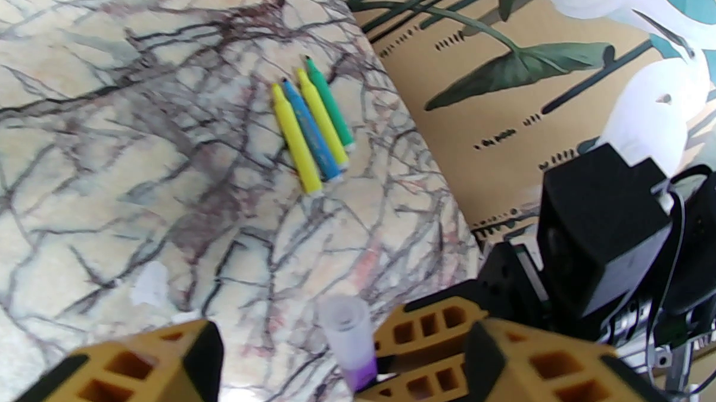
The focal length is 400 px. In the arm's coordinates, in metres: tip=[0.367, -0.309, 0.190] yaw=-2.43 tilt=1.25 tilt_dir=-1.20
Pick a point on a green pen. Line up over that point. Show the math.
Green pen: pixel (316, 76)
Going straight down, the gripper lands at: (116, 342)
Error right in the picture ≈ 0.148 m
Error up in the picture ≈ 0.319 m
Picture right, in the arm's axes = (cos(yaw), sin(yaw)) = (cos(-2.43), sin(-2.43)) = (-0.757, -0.653)
Picture up, in the arm's axes = (-sin(yaw), cos(yaw)) = (0.653, -0.757)
Move = error right × picture right + error up × picture up = 0.148 × (-0.757, -0.653) + 0.319 × (0.653, -0.757) = (0.096, -0.338) m
New position = tip + move = (0.367, -0.309) + (0.096, -0.338) = (0.463, -0.647) m
Length of the move = √(0.096² + (-0.338)²) = 0.351 m
Already lined up (within 0.02 m)? 0.351 ≥ 0.02, so no
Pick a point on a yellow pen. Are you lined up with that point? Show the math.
Yellow pen: pixel (283, 112)
Going straight down, the gripper lands at: (116, 342)
Error right in the picture ≈ 0.109 m
Error up in the picture ≈ 0.241 m
Picture right, in the arm's axes = (cos(yaw), sin(yaw)) = (cos(-2.43), sin(-2.43)) = (-0.757, -0.653)
Picture up, in the arm's axes = (-sin(yaw), cos(yaw)) = (0.653, -0.757)
Move = error right × picture right + error up × picture up = 0.109 × (-0.757, -0.653) + 0.241 × (0.653, -0.757) = (0.075, -0.254) m
New position = tip + move = (0.367, -0.309) + (0.075, -0.254) = (0.442, -0.563) m
Length of the move = √(0.075² + (-0.254)²) = 0.265 m
Lined up (within 0.02 m)? 0.265 ≥ 0.02, so no
